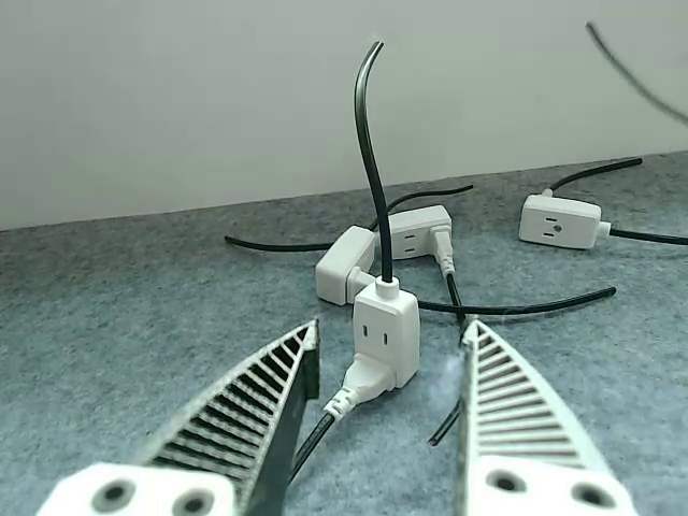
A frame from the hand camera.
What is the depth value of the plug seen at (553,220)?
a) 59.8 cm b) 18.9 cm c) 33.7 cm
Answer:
c
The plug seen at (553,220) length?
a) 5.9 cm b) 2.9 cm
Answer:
a
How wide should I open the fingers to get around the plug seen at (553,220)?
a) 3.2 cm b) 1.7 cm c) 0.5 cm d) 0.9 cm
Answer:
a
